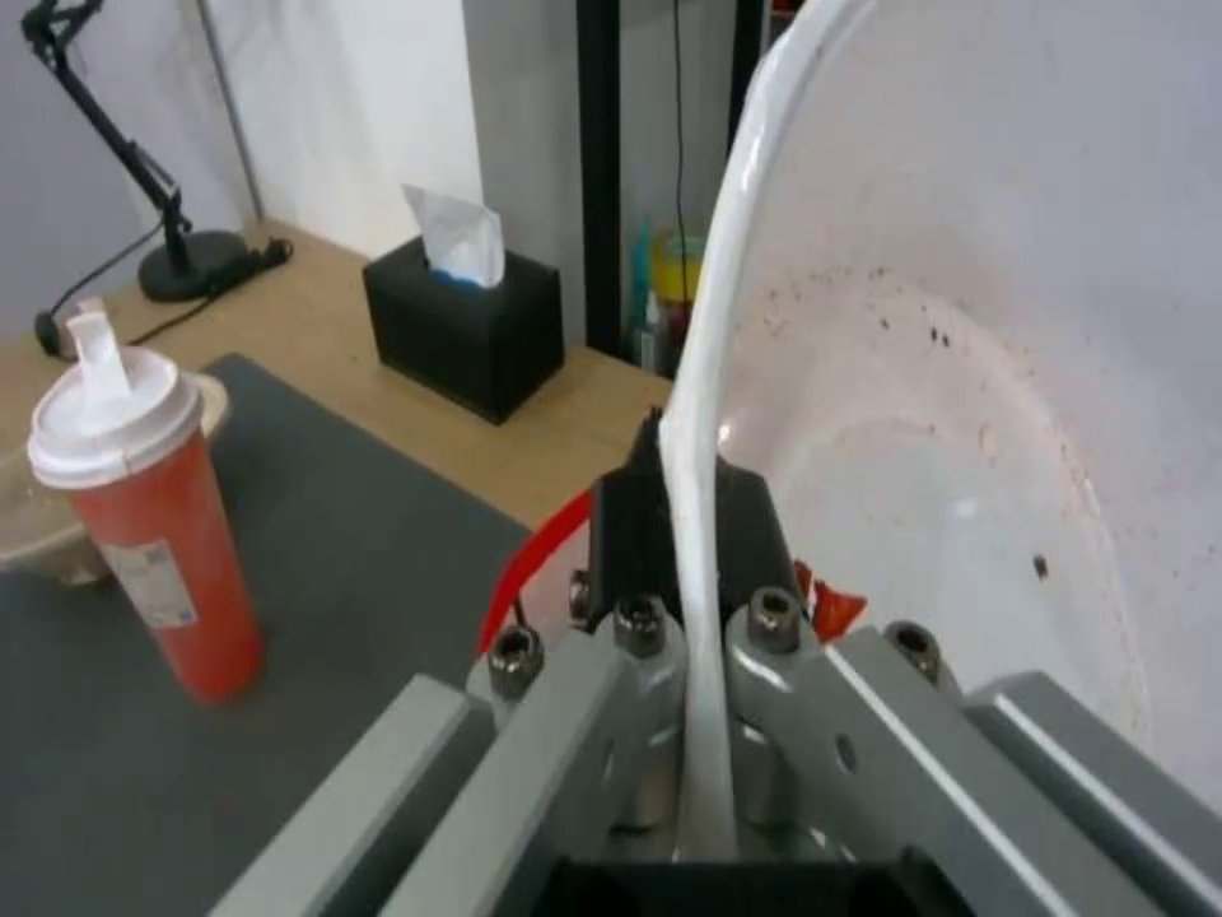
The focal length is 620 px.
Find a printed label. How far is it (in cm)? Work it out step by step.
Pixel: (147, 568)
Edge pixels: (134, 546), (174, 627)
Size in pixels = √((174 - 134)² + (627 - 546)²) = 90 px
Physical size ≈ 5.7 cm
Depth = focal length × physical size / size in pixels = 620 × 5.7 / 90 = 39.3 cm
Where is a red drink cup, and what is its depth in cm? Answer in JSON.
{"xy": [116, 441], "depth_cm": 36.2}
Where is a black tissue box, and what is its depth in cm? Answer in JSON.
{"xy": [477, 345], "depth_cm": 64.7}
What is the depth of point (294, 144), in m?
0.956
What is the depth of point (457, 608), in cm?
52.0
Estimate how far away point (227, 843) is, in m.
0.404
